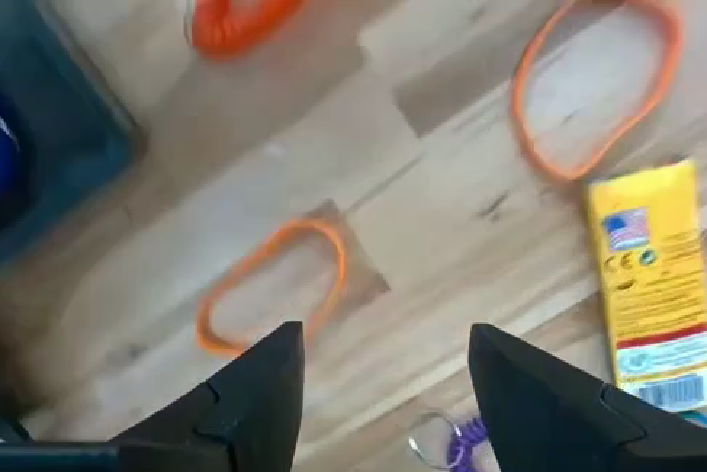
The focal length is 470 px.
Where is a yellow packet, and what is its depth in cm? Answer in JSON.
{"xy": [652, 283], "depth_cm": 16.8}
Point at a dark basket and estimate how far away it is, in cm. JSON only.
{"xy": [48, 161], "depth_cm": 18.6}
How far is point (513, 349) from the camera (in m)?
0.087
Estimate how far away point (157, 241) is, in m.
0.192
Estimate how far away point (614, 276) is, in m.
0.168
